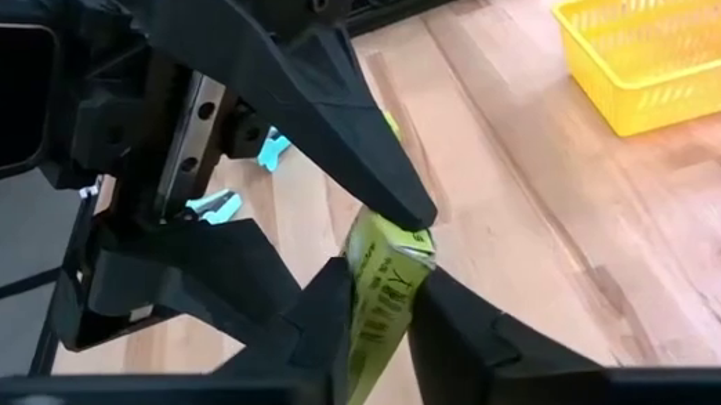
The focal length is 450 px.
Input: The point at <377, 93>: less than 27 centimetres from camera? Write 1 for yes and 0 for no.
Output: 0
Input: The point at <199, 331>: less than 10 centimetres from camera? Write 1 for yes and 0 for no.
Output: 0
Input: The point at <488, 78>: less than 22 centimetres from camera? Write 1 for yes and 0 for no.
Output: 0
